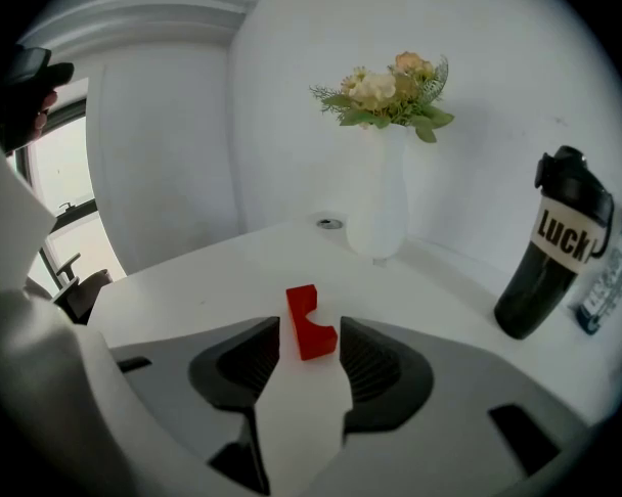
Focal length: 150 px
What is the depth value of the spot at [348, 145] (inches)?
About 14.2 in
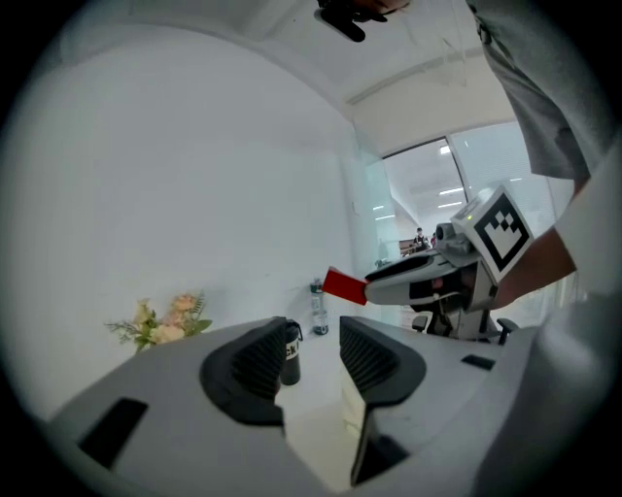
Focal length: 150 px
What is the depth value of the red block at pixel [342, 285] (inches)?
About 6.9 in
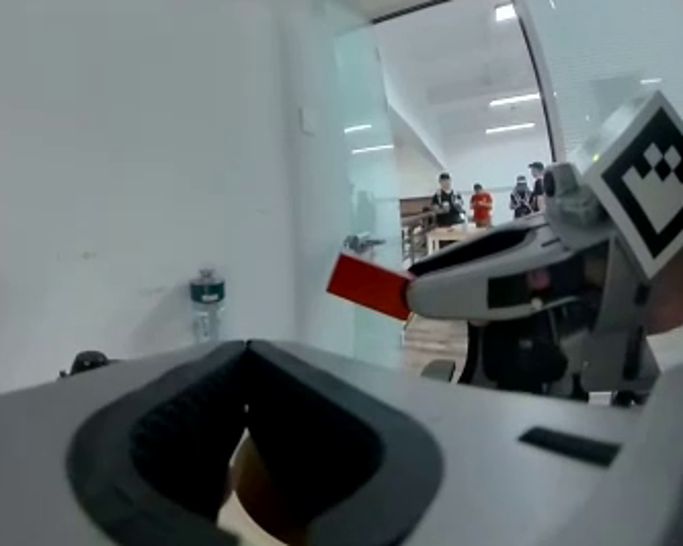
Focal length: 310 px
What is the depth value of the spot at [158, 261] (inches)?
About 19.8 in
